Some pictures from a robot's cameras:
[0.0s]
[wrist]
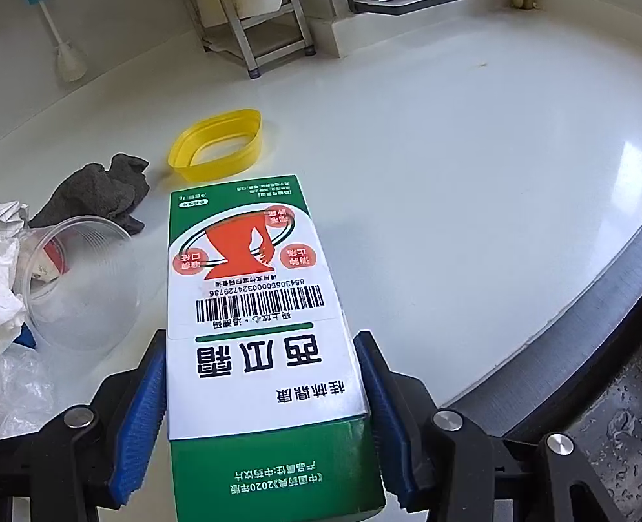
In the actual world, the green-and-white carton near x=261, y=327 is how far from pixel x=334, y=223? Around 11.4 cm.
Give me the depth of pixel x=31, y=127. Around 46.4 cm.
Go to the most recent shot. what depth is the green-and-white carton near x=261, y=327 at Around 11.0 cm.
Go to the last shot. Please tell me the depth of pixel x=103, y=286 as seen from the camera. Around 21.9 cm.
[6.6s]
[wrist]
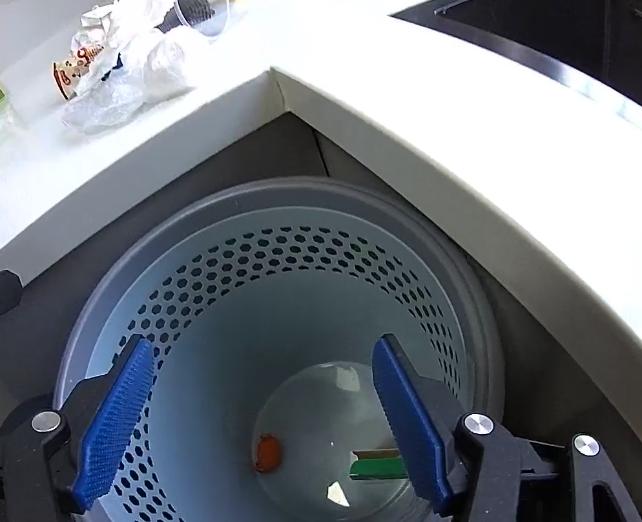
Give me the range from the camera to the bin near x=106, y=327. Around 25.3 cm.
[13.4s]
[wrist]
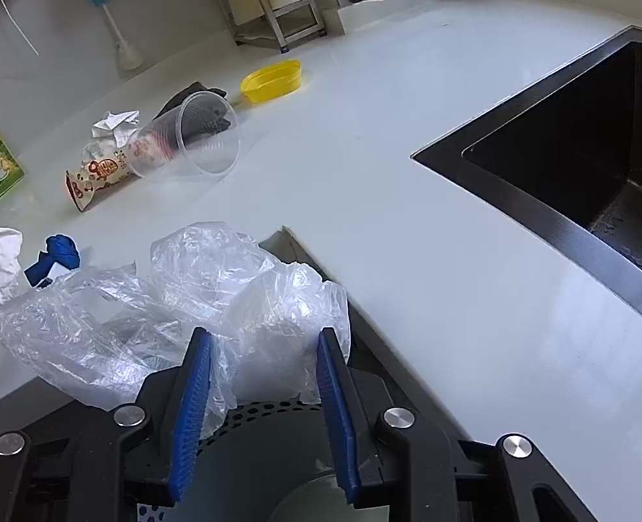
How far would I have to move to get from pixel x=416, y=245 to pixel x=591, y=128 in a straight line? Around 28.2 cm.
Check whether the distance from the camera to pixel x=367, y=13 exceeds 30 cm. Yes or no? Yes.
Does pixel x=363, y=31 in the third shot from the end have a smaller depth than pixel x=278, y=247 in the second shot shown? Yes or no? No.
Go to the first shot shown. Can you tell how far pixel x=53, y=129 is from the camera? Around 48.0 cm.
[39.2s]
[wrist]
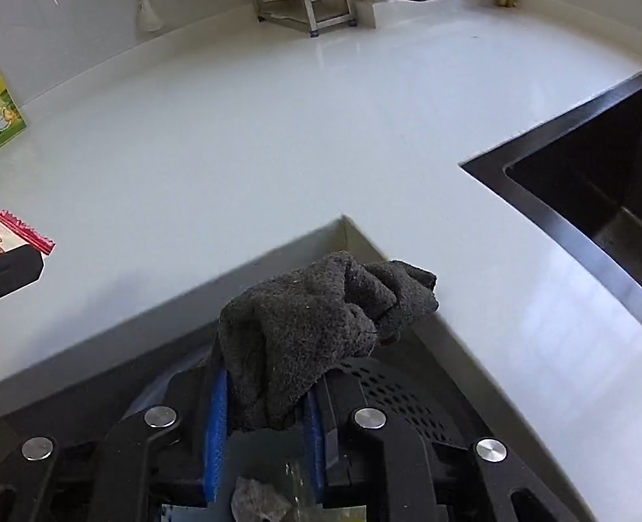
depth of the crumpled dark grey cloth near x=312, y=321 Around 10.3 cm.
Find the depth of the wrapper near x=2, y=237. Around 14.9 cm.
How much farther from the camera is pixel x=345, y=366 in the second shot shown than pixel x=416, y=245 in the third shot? 21.9 cm.
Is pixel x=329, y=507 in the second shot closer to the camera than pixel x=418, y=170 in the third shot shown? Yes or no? No.
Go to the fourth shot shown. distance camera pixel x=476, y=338 Around 18.2 cm.
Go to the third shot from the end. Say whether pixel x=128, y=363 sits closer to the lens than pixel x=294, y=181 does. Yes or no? Yes.
